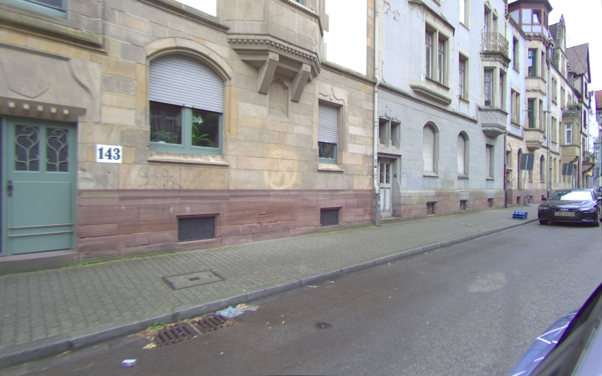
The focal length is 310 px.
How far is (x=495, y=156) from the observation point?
18.2m

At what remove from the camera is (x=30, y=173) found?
196 inches

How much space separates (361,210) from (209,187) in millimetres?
5175

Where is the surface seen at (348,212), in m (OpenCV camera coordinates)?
(1.56, 0.82, 9.48)

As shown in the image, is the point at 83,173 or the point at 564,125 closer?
the point at 83,173

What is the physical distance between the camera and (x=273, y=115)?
7.73 m

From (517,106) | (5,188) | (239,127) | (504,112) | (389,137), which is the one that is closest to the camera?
(5,188)

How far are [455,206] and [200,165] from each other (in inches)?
487

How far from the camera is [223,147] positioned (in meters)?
7.02

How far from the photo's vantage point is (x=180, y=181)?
20.4 feet

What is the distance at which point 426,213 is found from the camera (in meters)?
12.7

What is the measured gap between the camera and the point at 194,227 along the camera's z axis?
21.8 feet

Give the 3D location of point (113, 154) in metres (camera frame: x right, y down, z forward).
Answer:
(-3.23, -0.51, 5.47)

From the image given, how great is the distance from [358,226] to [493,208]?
1213 centimetres

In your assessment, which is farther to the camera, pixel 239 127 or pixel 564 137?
pixel 564 137

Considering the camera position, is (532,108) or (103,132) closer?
(103,132)

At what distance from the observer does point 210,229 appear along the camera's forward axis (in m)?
6.75

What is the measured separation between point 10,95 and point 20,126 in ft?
1.66

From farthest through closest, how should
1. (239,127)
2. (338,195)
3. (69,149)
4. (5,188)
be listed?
(338,195) → (239,127) → (69,149) → (5,188)

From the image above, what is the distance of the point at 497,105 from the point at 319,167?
13479mm

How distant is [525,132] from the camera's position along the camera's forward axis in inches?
863

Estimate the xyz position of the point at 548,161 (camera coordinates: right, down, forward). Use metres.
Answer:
(21.51, -1.85, 26.58)

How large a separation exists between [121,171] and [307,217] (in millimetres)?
4558
